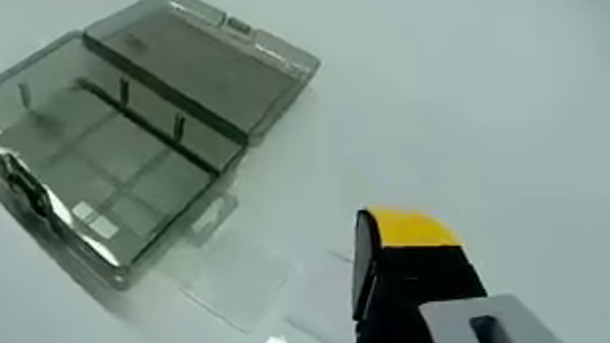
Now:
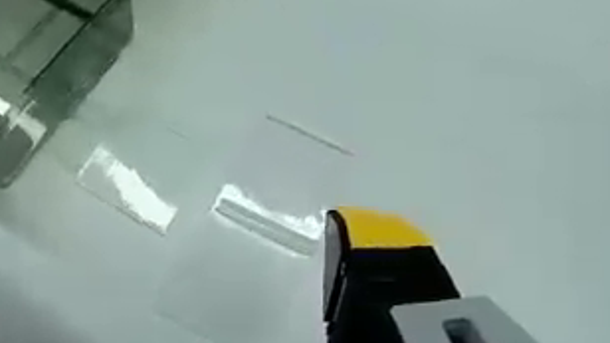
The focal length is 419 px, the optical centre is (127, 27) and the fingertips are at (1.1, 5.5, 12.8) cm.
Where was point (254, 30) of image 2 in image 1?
[327, 183]
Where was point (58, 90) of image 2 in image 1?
[184, 223]
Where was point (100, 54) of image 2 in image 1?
[216, 198]
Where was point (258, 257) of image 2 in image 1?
out of view
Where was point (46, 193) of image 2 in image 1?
[156, 297]
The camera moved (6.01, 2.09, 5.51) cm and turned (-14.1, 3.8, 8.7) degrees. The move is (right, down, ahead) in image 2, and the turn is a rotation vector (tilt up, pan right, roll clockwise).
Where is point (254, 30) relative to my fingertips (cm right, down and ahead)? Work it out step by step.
Same point in image 1: (327, 183)
Lens distortion: too large to triangulate
Depth by eye ≈ 23.2 cm
Right of the camera ≈ 7.3 cm
Down from the camera ≈ 0.2 cm
Offset = (right, down, depth) − fingertips = (7.3, 0.2, 23.2) − (1.1, 5.5, 12.8) = (6.2, -5.3, 10.4) cm
Is that point where the fingertips would close? no
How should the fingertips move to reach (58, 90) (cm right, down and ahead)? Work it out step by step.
Same point in image 1: (184, 223)
Lens distortion: too large to triangulate
Depth by eye ≈ 18.4 cm
Right of the camera = (x − centre x) × depth / focal length = (58 − 127) × 18.4 / 419 = -3.0 cm
Down from the camera = (y − centre y) × depth / focal length = (90 − 27) × 18.4 / 419 = 2.8 cm
Offset = (right, down, depth) − fingertips = (-3.0, 2.8, 18.4) − (1.1, 5.5, 12.8) = (-4.1, -2.7, 5.6) cm
Is that point where the fingertips would close? no
